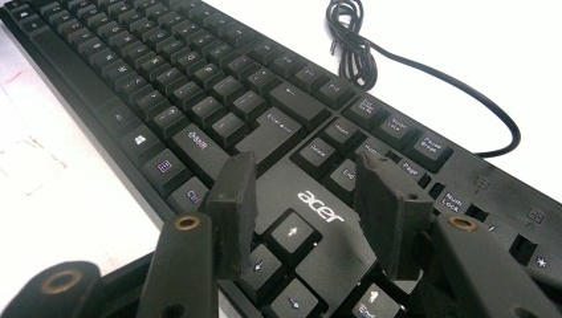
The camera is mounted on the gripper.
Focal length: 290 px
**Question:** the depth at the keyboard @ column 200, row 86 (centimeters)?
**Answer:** 17.7 centimeters

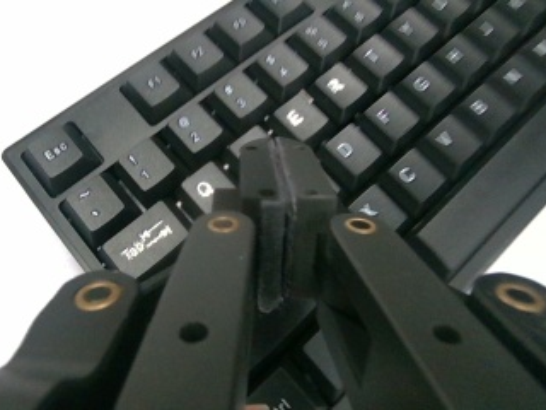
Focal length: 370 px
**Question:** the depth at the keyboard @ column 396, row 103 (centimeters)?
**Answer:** 12.6 centimeters

